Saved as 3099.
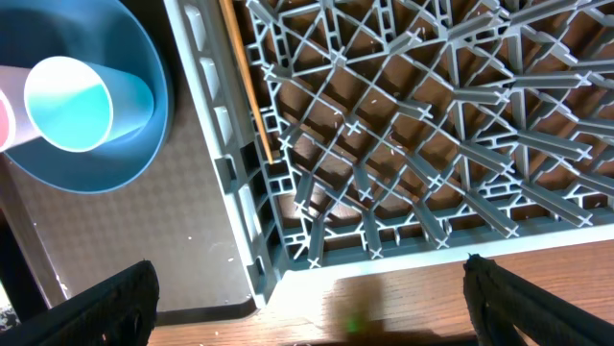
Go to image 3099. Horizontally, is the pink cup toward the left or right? left
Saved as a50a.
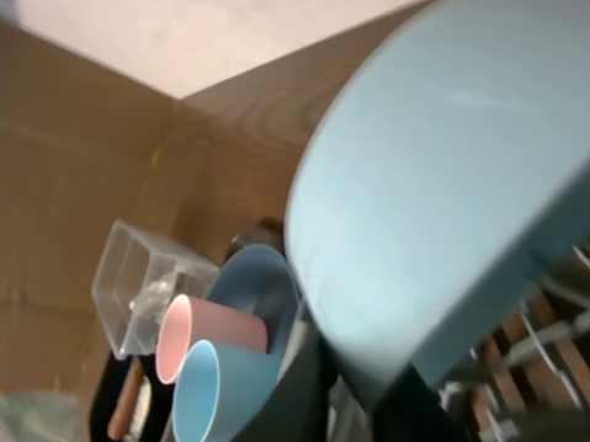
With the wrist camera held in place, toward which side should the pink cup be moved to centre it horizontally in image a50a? right
